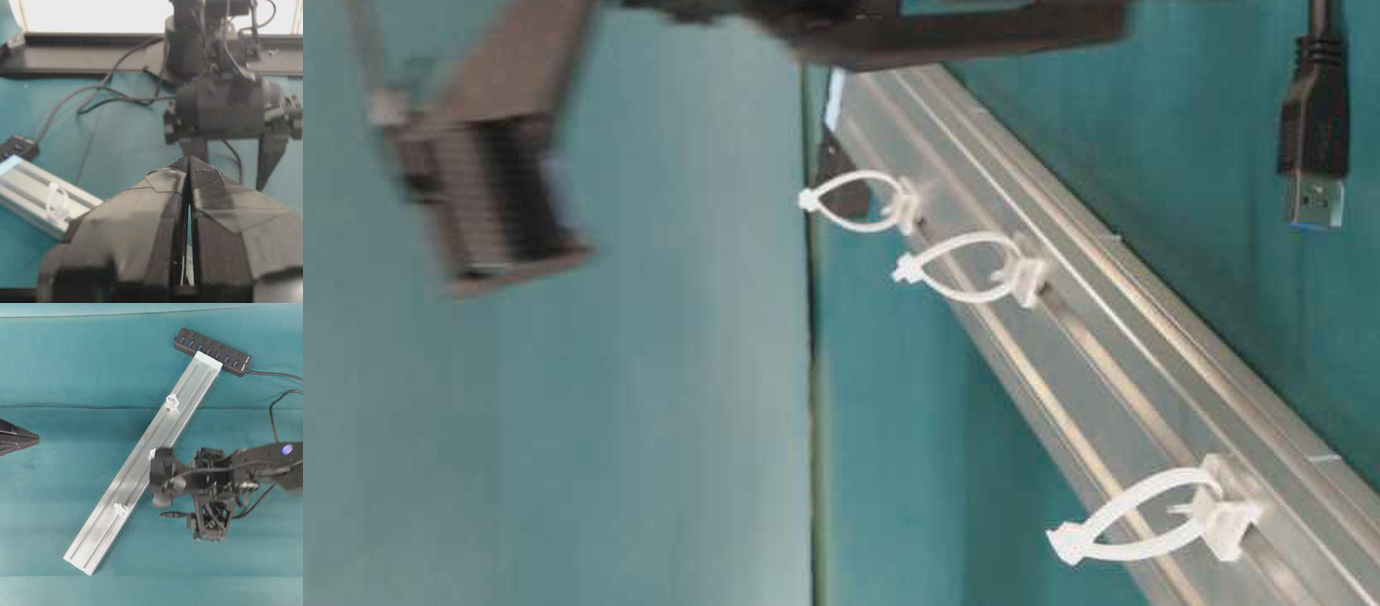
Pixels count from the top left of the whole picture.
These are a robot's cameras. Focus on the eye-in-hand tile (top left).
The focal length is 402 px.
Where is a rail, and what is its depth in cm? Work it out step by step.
Position in the image: (25, 190)
Edges: (29, 222), (54, 175)
Span in pixels = sqrt((54 - 29)^2 + (222 - 175)^2) = 53 px
Real span ≈ 6.7 cm
Depth = focal length * real span / span in pixels = 402 * 6.7 / 53 = 50.8 cm
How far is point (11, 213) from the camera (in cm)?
50.7
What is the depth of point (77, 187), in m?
0.55
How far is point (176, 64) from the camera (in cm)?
75.7
